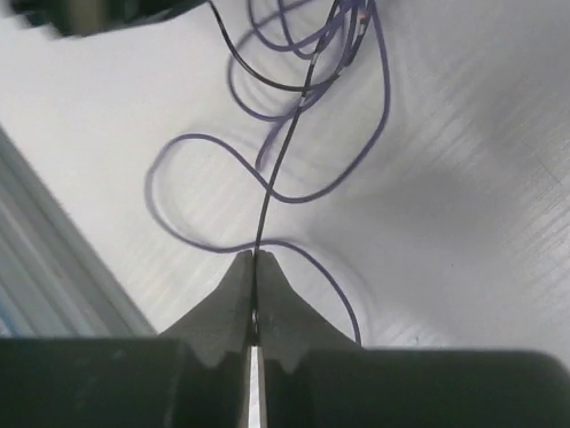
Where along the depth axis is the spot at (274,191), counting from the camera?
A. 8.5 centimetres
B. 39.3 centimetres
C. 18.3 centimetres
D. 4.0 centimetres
C.
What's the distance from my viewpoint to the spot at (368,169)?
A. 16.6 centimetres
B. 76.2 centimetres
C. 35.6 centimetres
A.
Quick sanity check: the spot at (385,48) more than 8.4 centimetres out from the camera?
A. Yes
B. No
A.
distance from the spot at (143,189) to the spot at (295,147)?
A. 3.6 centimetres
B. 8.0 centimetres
B.
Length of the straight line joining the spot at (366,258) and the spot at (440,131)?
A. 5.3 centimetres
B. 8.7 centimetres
A.
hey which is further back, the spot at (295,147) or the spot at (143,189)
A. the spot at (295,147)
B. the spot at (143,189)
B.
